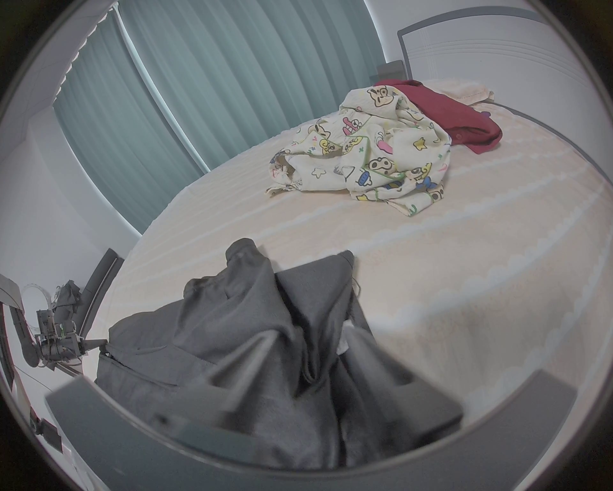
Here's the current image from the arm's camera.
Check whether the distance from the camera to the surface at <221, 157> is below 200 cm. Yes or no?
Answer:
Yes.
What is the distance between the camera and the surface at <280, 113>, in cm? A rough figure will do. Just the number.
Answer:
110
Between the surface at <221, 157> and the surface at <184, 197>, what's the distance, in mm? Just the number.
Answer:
662
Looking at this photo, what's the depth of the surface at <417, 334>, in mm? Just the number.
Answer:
96
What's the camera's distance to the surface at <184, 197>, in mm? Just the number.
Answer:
855
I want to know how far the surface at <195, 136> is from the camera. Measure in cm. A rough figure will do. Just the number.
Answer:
111
